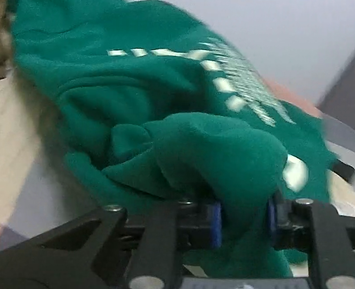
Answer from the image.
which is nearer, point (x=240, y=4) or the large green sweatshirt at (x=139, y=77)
The large green sweatshirt at (x=139, y=77).
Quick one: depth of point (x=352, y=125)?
Approximately 1566 millimeters.
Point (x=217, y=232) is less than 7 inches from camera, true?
Yes.
